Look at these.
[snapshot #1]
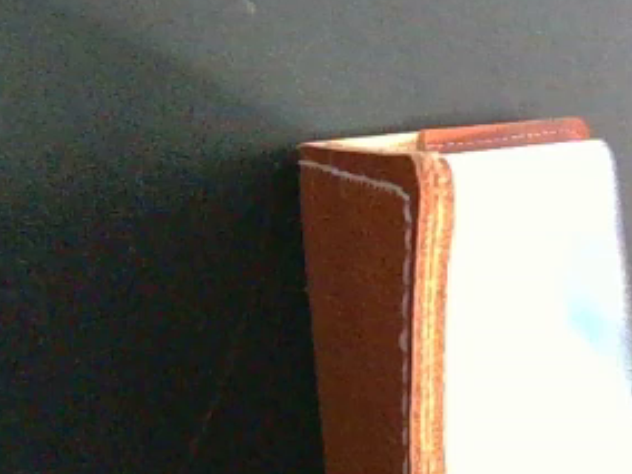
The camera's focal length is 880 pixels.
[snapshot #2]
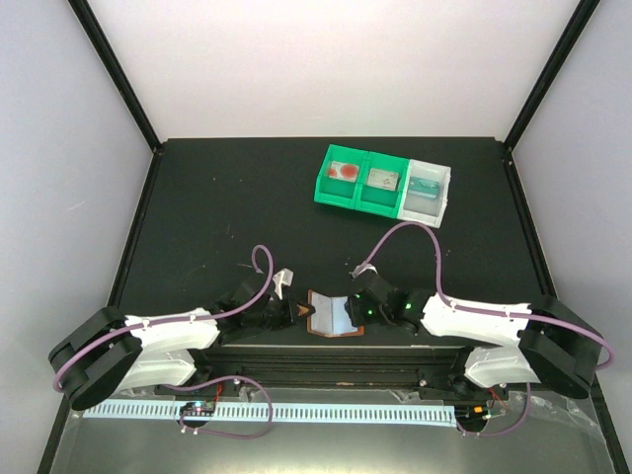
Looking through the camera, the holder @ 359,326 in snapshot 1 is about 10.5 centimeters away.
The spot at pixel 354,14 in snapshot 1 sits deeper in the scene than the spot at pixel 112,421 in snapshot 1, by 3.3 centimeters.
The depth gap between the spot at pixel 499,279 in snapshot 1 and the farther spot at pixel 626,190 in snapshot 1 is 5.4 centimeters.
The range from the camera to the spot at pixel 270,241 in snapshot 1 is 13.8 centimeters.
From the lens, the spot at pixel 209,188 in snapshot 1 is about 13.0 centimeters away.
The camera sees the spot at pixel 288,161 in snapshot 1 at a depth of 14.1 centimeters.
